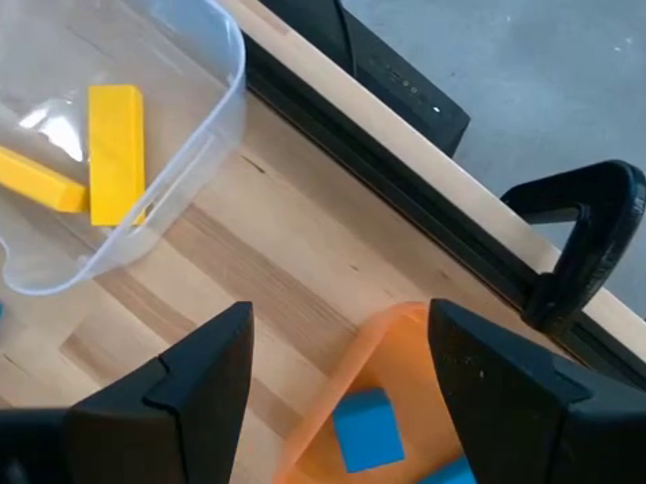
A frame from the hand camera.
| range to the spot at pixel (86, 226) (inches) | 9.7 |
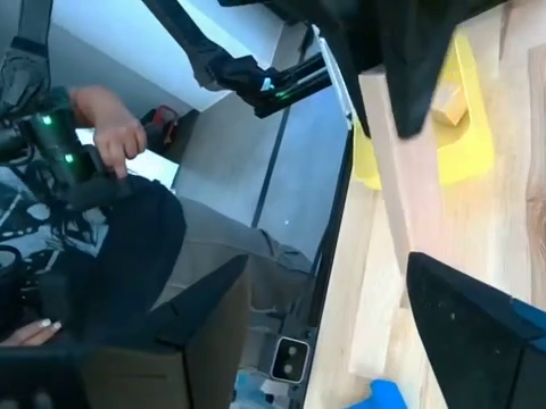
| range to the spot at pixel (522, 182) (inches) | 12.1 |
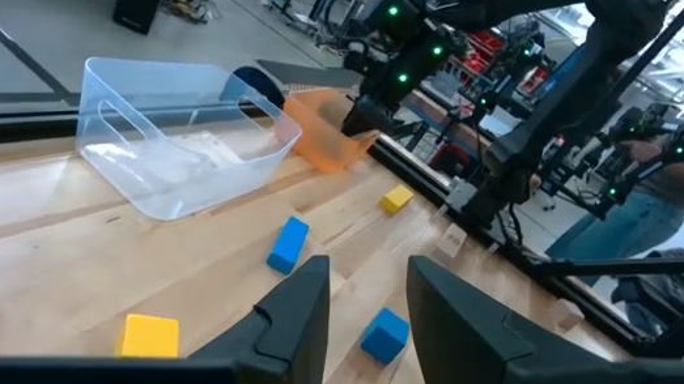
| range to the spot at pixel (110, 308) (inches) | 10.8 |
